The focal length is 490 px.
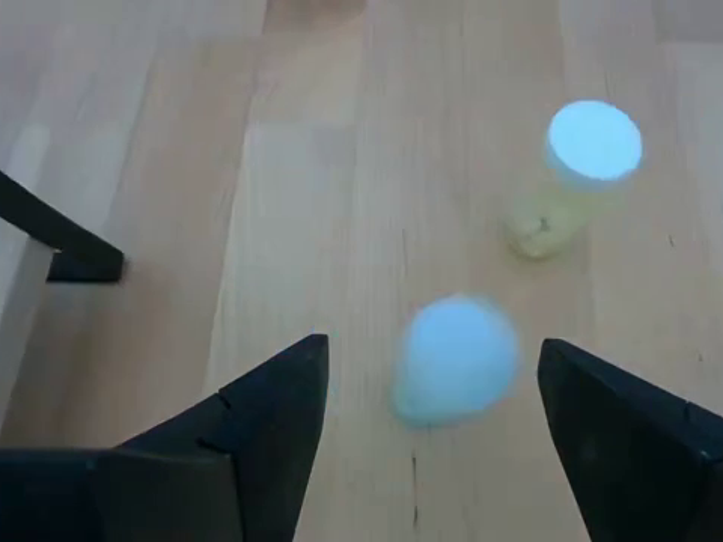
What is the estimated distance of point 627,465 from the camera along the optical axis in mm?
69

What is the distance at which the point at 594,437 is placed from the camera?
0.257 ft

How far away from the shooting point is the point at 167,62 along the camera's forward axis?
0.224 metres

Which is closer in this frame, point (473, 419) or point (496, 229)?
point (473, 419)

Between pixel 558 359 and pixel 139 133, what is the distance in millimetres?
192

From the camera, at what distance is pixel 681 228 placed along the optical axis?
0.614 ft

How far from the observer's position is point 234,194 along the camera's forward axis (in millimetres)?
199

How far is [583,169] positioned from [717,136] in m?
0.124

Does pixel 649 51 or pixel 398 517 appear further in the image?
pixel 649 51

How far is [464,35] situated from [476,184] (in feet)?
0.263

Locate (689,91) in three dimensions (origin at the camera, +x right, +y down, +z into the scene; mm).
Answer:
(148, -81, 211)

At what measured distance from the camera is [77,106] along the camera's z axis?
0.216 meters

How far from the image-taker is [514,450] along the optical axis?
0.161 metres

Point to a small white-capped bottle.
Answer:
(455, 359)

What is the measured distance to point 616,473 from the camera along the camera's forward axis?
72 millimetres

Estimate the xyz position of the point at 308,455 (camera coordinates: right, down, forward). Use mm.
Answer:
(-10, 34, 91)

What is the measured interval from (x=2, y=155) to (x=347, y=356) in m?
0.166

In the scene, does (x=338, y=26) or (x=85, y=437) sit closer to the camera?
(x=85, y=437)
